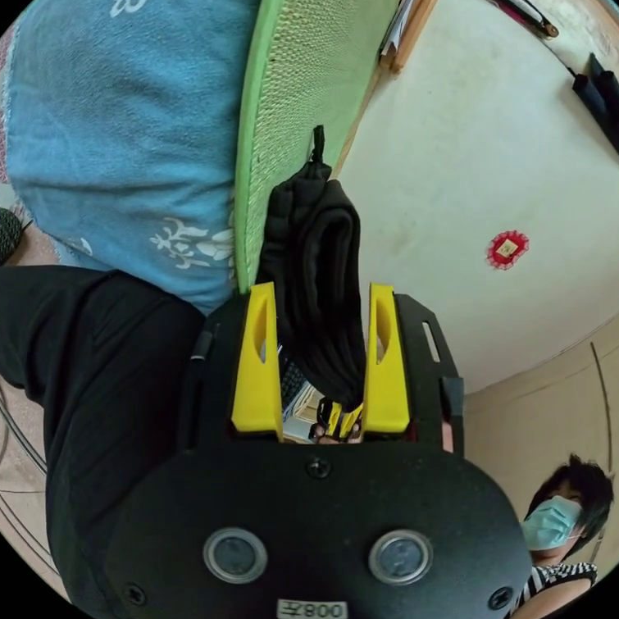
[request] Estimate the real-world distance between pixel (410, 477) and pixel (152, 403). Measure in millimeters.
[reply] 180mm
[request] Judge whether pixel (274, 105) lies more than 180mm away from the camera. Answer yes or no.
[reply] no
[request] Report the depth value at pixel (238, 261). Measure in millimeters.
[reply] 162mm
[request] What depth does the camera see pixel (250, 233) at, in millimeters?
[reply] 151mm
